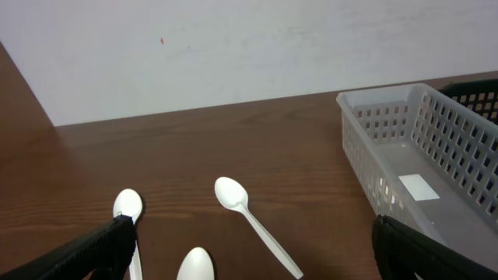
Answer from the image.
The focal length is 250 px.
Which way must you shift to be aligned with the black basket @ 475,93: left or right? Right.
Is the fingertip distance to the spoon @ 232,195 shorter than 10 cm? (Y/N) N.
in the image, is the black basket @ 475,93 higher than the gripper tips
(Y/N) Y.
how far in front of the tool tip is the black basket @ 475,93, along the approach 27.0 cm.
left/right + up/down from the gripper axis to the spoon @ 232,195 Left: 2.3 cm, then down: 13.8 cm.
